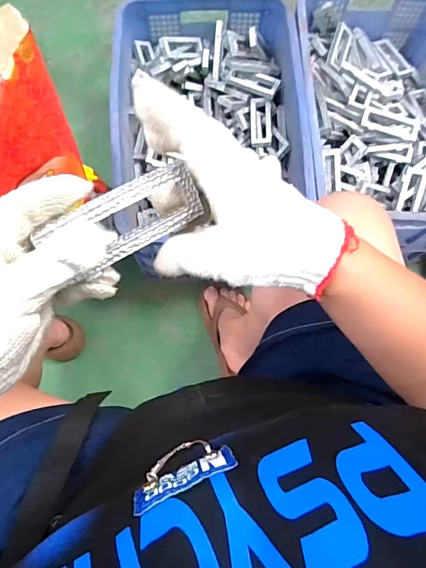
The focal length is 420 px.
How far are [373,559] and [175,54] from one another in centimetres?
92.4

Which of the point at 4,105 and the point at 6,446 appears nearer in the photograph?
the point at 6,446

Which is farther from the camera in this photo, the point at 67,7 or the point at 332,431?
the point at 67,7

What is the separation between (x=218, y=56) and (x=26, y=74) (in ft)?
1.651

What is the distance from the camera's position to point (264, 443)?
0.688 ft

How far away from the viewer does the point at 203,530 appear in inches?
6.94

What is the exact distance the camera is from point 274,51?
0.914 m

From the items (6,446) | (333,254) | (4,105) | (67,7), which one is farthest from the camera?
(67,7)

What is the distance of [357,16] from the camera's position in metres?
0.918

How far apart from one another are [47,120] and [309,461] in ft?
1.783

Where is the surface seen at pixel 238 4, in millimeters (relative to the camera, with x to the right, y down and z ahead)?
(52, -575, 857)

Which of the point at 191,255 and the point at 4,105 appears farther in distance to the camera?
the point at 4,105

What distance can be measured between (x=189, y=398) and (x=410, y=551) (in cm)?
23.6

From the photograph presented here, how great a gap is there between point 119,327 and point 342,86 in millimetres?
686

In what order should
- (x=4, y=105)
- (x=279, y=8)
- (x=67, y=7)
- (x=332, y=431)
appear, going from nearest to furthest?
(x=332, y=431) → (x=4, y=105) → (x=279, y=8) → (x=67, y=7)

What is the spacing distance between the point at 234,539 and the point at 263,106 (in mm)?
861

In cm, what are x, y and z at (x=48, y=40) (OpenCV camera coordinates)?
(-48.4, -71.4, 122.3)

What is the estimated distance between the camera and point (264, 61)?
0.902 metres

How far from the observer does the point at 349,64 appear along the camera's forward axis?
0.861 metres

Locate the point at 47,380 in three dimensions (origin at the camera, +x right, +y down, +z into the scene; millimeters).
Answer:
(-355, 206, 891)

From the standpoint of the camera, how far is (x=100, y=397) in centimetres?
51.3

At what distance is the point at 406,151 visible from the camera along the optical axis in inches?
32.75

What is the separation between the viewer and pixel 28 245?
0.862ft
